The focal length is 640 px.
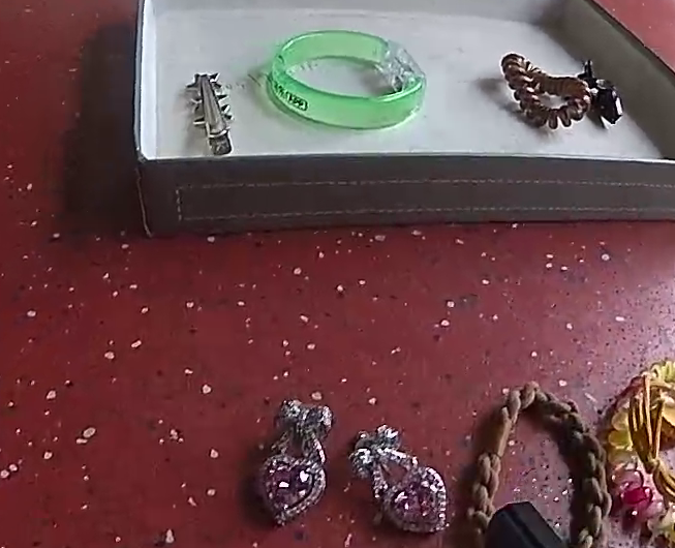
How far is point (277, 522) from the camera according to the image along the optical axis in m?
0.16

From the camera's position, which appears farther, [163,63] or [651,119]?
[651,119]

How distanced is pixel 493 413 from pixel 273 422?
0.227 ft

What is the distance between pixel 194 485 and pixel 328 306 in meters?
0.08

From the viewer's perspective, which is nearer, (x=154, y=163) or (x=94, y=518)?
(x=94, y=518)

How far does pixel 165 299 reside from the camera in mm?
208

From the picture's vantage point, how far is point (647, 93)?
0.34 meters

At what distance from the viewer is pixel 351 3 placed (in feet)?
1.25

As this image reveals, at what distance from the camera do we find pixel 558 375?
0.681 ft

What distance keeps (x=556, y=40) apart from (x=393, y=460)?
1.139 feet

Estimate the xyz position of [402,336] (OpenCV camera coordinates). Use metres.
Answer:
(0.022, 0.020, 0.210)

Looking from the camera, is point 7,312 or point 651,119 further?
point 651,119

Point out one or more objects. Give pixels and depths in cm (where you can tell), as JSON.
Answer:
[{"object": "silver hair clip", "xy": [208, 113], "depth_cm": 26.8}, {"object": "brown coil hair tie", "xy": [541, 91]}, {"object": "green bangle", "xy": [342, 80]}, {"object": "round red table", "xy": [110, 340], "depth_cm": 19.4}, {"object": "braided brown bracelet", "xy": [529, 463]}, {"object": "grey tray", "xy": [432, 208], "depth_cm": 24.2}]

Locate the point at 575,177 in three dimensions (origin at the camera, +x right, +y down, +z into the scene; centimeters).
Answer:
(9.6, -3.9, 24.3)

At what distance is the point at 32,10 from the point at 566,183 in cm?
34.7

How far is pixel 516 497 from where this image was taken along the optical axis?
0.17 metres

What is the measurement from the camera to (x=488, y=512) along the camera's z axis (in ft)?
0.54

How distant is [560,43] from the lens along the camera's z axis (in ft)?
1.31
